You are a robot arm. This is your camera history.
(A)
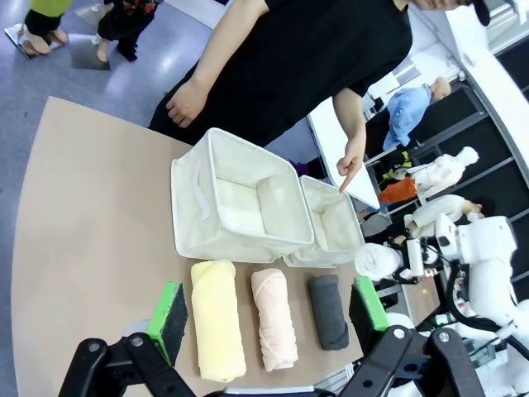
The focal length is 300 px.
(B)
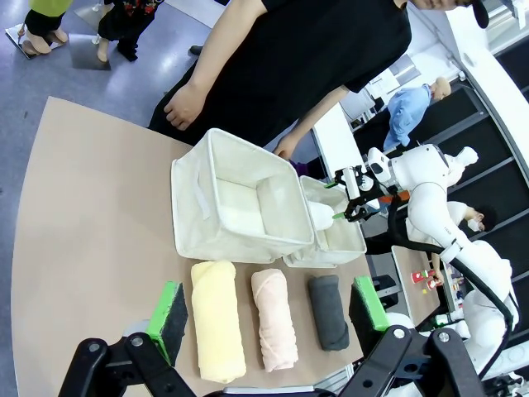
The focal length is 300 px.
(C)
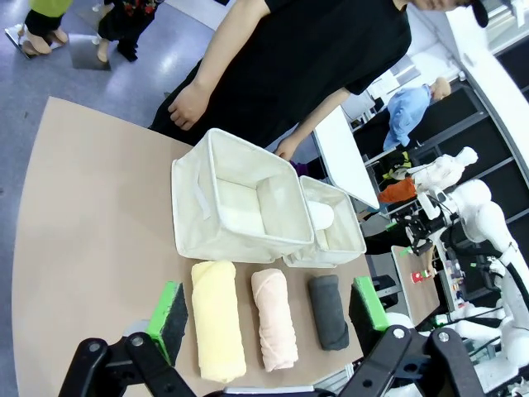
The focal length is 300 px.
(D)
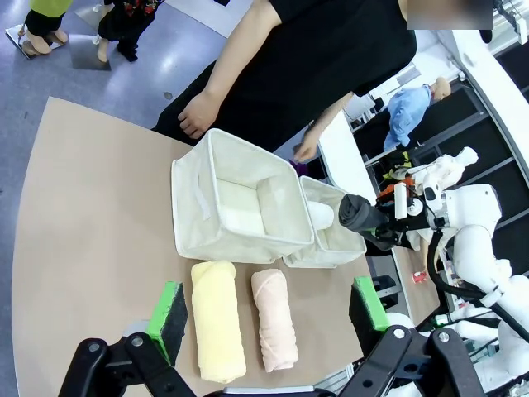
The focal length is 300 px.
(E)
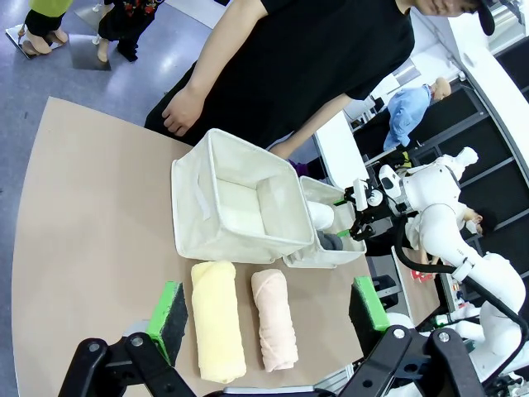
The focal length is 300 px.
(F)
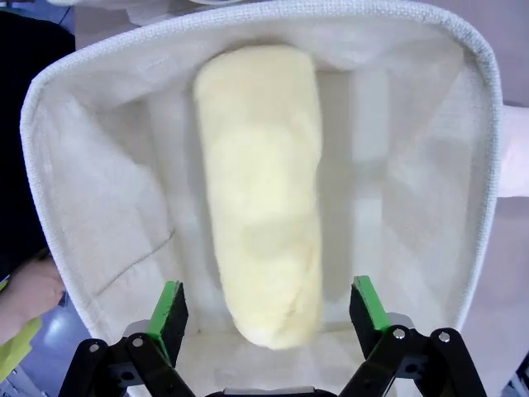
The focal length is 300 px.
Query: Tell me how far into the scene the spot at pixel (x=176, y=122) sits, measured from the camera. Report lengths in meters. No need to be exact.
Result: 0.22 m
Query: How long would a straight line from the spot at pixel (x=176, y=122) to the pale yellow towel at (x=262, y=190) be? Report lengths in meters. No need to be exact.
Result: 0.11 m
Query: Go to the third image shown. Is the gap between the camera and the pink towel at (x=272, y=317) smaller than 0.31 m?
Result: nope
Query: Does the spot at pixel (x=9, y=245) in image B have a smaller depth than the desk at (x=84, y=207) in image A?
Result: nope
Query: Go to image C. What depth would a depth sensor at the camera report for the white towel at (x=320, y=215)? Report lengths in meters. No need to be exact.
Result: 0.89 m
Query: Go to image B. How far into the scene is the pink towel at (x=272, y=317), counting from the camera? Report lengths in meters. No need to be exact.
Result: 0.57 m
